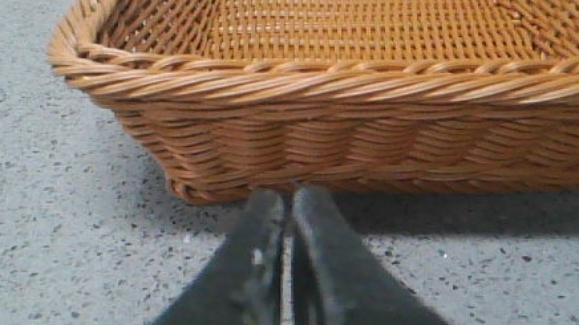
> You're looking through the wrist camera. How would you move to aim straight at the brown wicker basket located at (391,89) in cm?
right: 3.2, up: 0.3
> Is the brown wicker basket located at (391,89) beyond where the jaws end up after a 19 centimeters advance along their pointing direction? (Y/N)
N.
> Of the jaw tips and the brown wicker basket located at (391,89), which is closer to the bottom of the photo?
The jaw tips.
